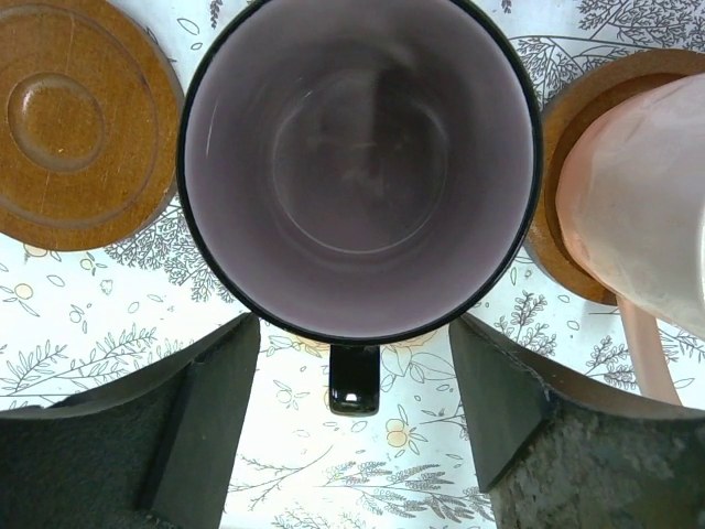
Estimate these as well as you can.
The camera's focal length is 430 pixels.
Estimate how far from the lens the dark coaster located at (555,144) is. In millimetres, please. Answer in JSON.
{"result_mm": 180}
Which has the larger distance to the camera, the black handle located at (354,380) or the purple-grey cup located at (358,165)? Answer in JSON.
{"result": "purple-grey cup"}
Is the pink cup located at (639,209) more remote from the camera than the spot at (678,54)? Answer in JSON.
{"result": false}
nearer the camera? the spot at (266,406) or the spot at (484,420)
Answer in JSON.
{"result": "spot at (484,420)"}
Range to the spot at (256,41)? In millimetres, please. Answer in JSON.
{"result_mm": 101}
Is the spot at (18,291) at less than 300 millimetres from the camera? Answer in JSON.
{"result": true}
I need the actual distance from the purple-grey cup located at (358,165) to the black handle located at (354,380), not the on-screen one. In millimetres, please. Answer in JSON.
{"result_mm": 93}
